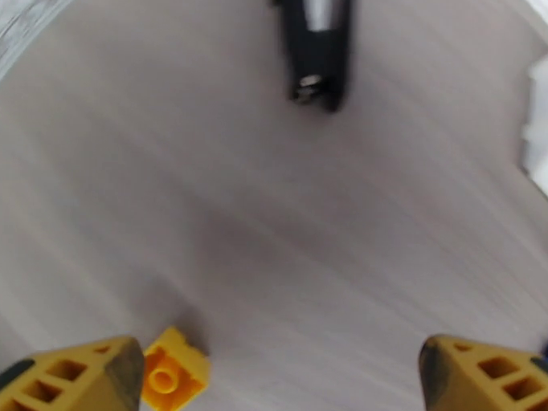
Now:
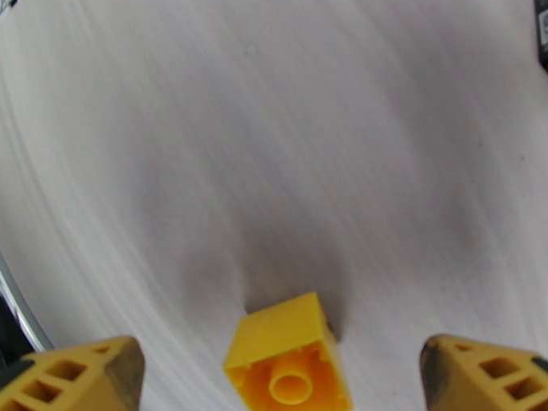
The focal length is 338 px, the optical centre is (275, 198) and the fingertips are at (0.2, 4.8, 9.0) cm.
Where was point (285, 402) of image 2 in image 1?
[164, 392]
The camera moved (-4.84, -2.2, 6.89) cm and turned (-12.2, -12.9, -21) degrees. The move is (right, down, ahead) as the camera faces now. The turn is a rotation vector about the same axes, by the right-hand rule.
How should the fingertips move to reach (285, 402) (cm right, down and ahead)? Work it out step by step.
In image 1: (164, 392)
Lens distortion: small
With the camera's turn undone = (164, 392) rotated by (12.2, 12.9, 21) degrees = (207, 267)
Parallax in y = 267 - 402 = -135 px
Pixels from centre = 267 - 198 = 69 px
Depth = (focal length · move down - pixels from centre · move ahead) / parallax = (338 · (-2.2) - 69 · 6.89) / (-135) = (-743.6 - 475.41) / (-135) = -1219.01 / (-135) = 9.0 cm
Right of the camera ≈ 0.3 cm
Down from the camera ≈ 6.4 cm
Offset = (right, down, depth) - fingertips = (0.3, 6.4, 9.0) - (0.2, 4.8, 9.0) = (0.1, 1.6, 0.0) cm
Is that point where the fingertips would close? maybe
